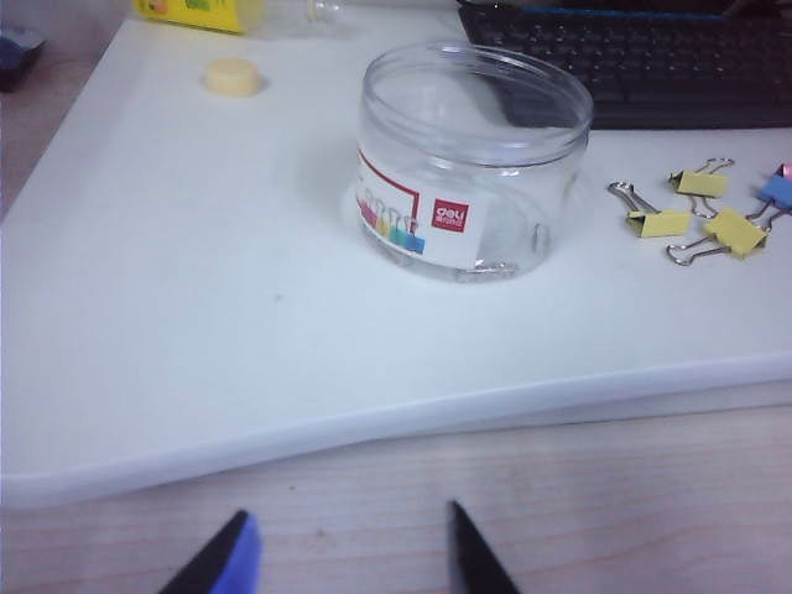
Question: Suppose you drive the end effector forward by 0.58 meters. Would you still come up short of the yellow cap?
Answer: No.

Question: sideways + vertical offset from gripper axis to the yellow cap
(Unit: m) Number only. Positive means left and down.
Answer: 0.103, -0.029

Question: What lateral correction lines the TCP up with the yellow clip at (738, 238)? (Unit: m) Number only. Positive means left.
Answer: -0.171

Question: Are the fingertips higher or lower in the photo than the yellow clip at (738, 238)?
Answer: Lower.

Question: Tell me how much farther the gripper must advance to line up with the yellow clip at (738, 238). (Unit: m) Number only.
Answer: 0.195

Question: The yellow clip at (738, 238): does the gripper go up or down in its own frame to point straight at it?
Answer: down

